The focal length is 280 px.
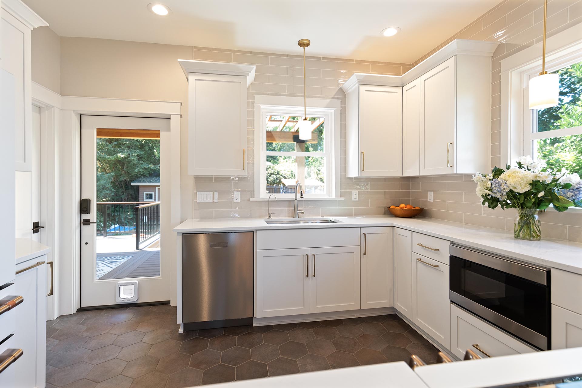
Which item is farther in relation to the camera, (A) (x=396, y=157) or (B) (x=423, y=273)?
(A) (x=396, y=157)

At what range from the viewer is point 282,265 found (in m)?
2.51

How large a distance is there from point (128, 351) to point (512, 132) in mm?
3460

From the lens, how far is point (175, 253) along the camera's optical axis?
2.98 meters

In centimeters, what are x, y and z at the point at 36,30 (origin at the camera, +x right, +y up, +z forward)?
(-225, 145, 245)

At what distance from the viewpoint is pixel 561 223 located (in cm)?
187

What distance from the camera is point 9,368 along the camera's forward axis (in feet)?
4.47

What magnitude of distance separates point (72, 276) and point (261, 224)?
2.01m

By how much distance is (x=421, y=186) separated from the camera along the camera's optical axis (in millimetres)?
3242

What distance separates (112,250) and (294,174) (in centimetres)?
216

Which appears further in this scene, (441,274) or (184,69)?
(184,69)

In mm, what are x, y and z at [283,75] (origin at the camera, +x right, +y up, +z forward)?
(-85, 1348, 3164)

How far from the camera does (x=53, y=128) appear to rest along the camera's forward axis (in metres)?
2.62

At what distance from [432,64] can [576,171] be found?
1400mm

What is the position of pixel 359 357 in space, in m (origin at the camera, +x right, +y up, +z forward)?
(0.51, -1.22, 2.06)

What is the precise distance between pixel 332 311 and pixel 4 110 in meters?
2.57

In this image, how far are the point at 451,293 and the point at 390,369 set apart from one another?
71.6 inches

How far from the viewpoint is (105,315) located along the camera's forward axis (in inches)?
108

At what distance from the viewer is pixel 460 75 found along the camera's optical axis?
2318 millimetres

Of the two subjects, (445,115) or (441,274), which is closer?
(441,274)

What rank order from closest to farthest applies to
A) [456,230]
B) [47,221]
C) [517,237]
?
[517,237] < [456,230] < [47,221]

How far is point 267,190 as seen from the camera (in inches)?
128

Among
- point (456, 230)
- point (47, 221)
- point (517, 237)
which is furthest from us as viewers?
point (47, 221)
